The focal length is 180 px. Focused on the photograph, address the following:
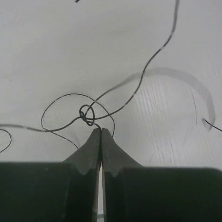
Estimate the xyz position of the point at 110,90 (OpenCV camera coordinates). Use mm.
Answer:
(0, -38, 322)

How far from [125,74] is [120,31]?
0.077 metres

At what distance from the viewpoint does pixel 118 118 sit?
0.322m

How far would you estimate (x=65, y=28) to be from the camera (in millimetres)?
322

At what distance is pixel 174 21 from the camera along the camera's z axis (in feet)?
1.043

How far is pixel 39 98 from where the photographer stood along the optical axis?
324 millimetres

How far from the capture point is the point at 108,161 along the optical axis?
81mm

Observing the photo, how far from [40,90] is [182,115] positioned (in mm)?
258

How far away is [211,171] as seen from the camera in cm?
3.3

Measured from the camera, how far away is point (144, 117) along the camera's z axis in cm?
32.2

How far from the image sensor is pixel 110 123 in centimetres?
32.2

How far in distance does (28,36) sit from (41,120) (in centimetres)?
15.8

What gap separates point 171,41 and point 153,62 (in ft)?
0.156

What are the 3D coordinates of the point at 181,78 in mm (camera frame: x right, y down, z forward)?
(123, -57, 319)
